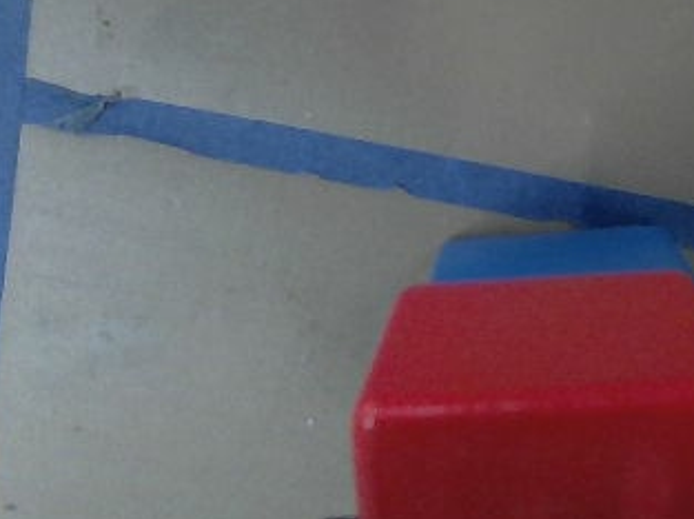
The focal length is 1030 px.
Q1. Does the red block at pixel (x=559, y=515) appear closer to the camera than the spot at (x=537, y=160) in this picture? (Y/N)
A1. Y.

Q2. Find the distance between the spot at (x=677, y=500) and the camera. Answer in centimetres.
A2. 12.9 centimetres or so.

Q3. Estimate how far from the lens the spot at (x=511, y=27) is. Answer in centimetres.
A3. It's roughly 20.6 centimetres from the lens.

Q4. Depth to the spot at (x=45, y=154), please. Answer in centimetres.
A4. Approximately 23.0 centimetres.

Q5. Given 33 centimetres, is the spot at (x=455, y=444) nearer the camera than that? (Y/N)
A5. Y.

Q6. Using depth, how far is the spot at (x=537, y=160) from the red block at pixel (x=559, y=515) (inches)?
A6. Looks like 3.8 inches.

